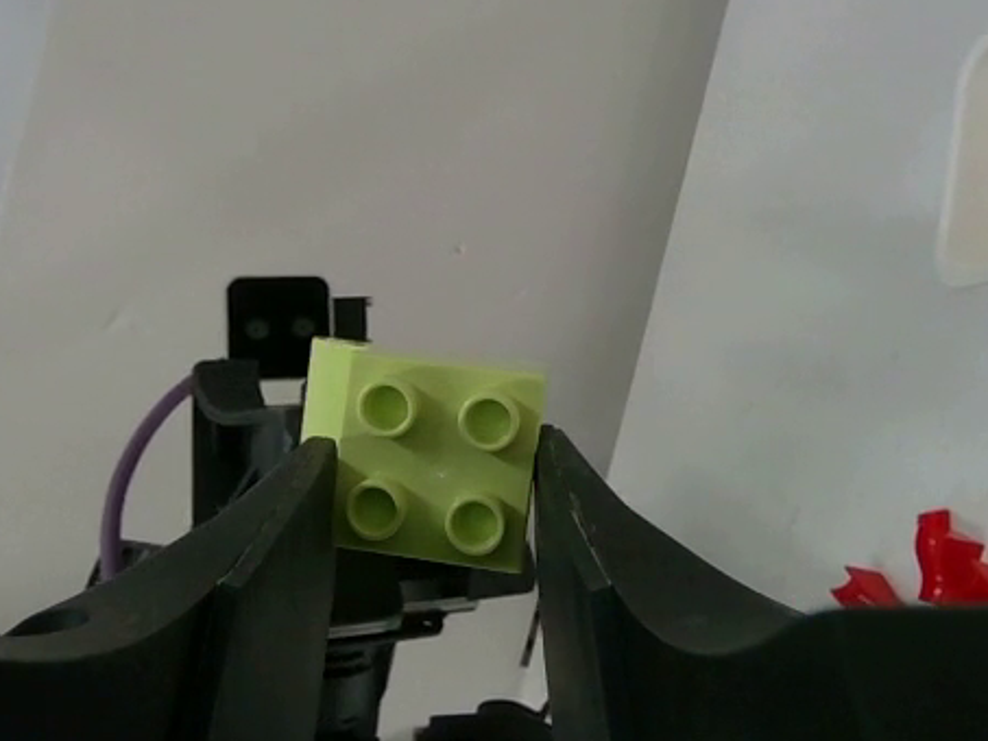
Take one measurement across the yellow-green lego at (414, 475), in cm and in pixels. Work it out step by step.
True size ≈ 3.1 cm
Edges: (403, 554), (432, 362)
Size in the image = √((432 − 403)² + (554 − 362)²) = 194 px
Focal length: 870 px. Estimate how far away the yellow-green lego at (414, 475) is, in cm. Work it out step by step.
Depth = focal length × true size / size in the image = 870 × 3.1 / 194 = 13.9 cm
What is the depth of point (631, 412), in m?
0.732
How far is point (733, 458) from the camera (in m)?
0.543
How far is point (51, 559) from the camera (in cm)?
72.8
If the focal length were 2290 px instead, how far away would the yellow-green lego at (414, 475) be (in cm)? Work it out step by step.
Depth = focal length × true size / size in the image = 2290 × 3.1 / 194 = 36.6 cm
